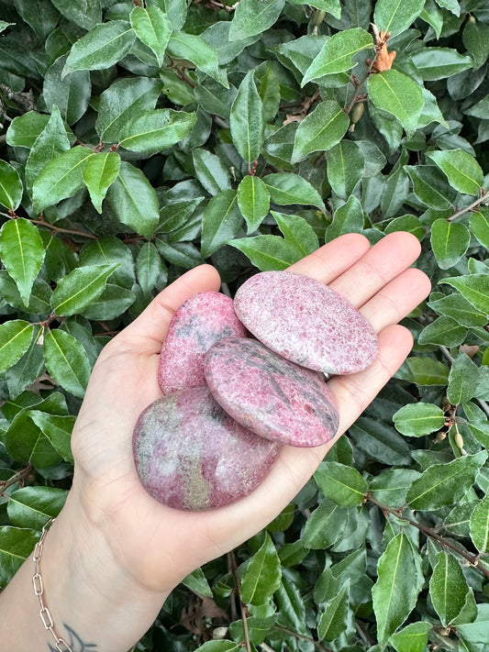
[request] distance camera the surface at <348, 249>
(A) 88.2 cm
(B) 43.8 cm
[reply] B
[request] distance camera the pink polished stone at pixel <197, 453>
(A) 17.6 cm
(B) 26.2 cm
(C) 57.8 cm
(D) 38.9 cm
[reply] D
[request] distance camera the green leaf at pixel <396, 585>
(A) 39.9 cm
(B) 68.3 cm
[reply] A
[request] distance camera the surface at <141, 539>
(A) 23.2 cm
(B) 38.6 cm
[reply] B
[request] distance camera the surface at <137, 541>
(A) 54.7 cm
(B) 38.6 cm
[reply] B
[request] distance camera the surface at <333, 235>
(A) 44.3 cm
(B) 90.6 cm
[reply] A
